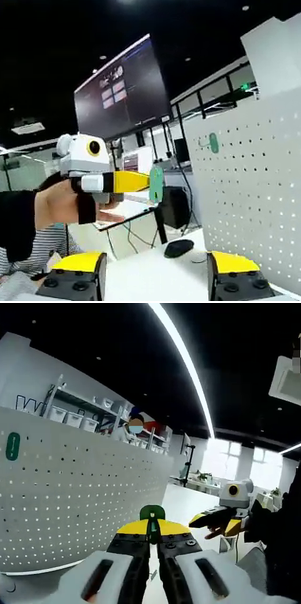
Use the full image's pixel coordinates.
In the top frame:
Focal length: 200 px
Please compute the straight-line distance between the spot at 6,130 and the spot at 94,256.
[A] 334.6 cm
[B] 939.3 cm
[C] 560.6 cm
[C] 560.6 cm
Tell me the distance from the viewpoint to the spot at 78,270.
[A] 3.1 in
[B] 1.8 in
[A] 3.1 in
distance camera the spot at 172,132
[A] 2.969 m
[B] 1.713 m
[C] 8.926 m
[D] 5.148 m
[D] 5.148 m
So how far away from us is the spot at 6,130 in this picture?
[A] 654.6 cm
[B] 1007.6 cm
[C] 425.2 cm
[C] 425.2 cm
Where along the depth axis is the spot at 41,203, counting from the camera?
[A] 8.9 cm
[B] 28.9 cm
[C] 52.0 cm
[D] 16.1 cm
[B] 28.9 cm
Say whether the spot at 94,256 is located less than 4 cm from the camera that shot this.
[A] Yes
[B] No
[B] No
